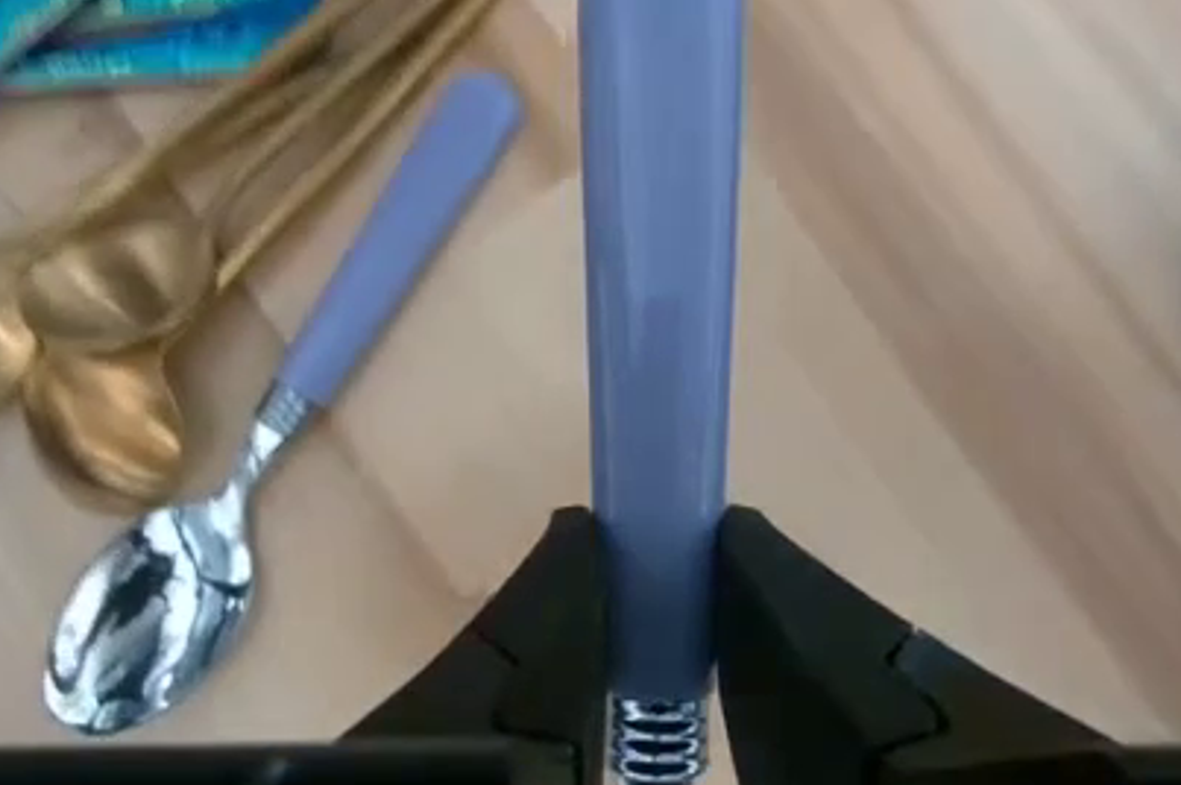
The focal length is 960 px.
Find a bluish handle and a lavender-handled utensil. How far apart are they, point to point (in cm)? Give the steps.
Bluish handle: pixel (663, 7), depth ≈ 9.6 cm
Lavender-handled utensil: pixel (156, 607), depth ≈ 19.8 cm
Offset in the image plane ≈ 12.9 cm
Depth offset = 19.8 - 9.6 = 10.2 cm
Total distance = √(offset in the image plane² + depth offset²) = √(12.9² + 10.2²) = 16.4 cm
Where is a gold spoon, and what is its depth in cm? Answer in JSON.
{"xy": [104, 417], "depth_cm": 20.6}
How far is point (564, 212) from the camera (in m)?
0.220
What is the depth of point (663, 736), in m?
0.100
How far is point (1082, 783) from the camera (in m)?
0.041
